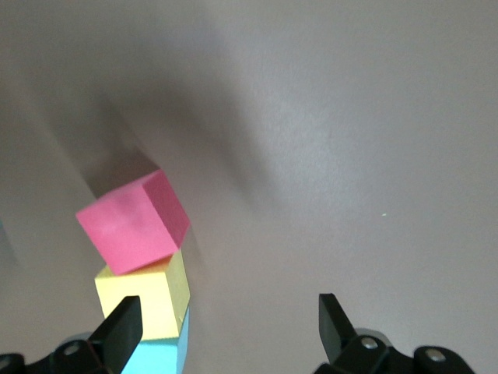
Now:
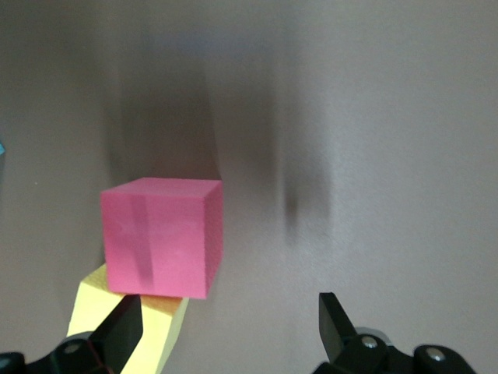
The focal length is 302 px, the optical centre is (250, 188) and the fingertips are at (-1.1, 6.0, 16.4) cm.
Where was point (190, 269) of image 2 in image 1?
[158, 236]
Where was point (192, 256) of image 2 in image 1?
[155, 227]
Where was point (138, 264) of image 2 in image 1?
[125, 248]
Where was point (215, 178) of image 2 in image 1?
[156, 169]
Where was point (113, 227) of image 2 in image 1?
[96, 233]
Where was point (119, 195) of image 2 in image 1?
[89, 210]
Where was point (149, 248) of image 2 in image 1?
[126, 234]
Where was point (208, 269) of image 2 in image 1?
[172, 230]
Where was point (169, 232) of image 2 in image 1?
[133, 218]
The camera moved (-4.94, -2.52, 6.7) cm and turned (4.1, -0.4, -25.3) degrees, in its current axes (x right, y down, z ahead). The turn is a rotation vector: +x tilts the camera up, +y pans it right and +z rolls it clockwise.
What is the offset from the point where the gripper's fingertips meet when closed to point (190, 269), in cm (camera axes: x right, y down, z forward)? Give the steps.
In image 1: (158, 236)
Lens distortion: small
With the camera's turn undone = (158, 236) rotated by (-4.1, 0.4, 25.3) degrees = (143, 214)
Disparity in y = 214 − 269 = -55 px
Pixels from centre = 214 − 188 = 26 px
Depth = (focal length × move down − pixels from centre × move ahead) / disparity = (302 × (-2.52) − 26 × 6.7) / (-55) = (-761.04 − 174.2) / (-55) = -935.24 / (-55) = 17.0 cm
Right of the camera = (x − centre x) × depth / focal length = (190 − 250) × 17.0 / 302 = -3.4 cm
Down from the camera = (y − centre y) × depth / focal length = (269 − 188) × 17.0 / 302 = 4.6 cm
Offset = (right, down, depth) − fingertips = (-3.4, 4.6, 17.0) − (-1.1, 6.0, 16.4) = (-2.3, -1.4, 0.6) cm
Would the fingertips close on that exact spot? maybe
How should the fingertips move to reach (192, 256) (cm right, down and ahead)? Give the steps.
In image 1: (155, 227)
Lens distortion: small
With the camera's turn undone = (155, 227) rotated by (-4.1, 0.4, 25.3) degrees = (144, 204)
Disparity in y = 204 − 256 = -52 px
Pixels from centre = 204 − 188 = 16 px
Depth = (focal length × move down − pixels from centre × move ahead) / disparity = (302 × (-2.52) − 16 × 6.7) / (-52) = (-761.04 − 107.2) / (-52) = -868.24 / (-52) = 16.7 cm
Right of the camera = (x − centre x) × depth / focal length = (192 − 250) × 16.7 / 302 = -3.2 cm
Down from the camera = (y − centre y) × depth / focal length = (256 − 188) × 16.7 / 302 = 3.8 cm
Offset = (right, down, depth) − fingertips = (-3.2, 3.8, 16.7) − (-1.1, 6.0, 16.4) = (-2.1, -2.2, 0.3) cm
Would the fingertips close on that exact spot? no
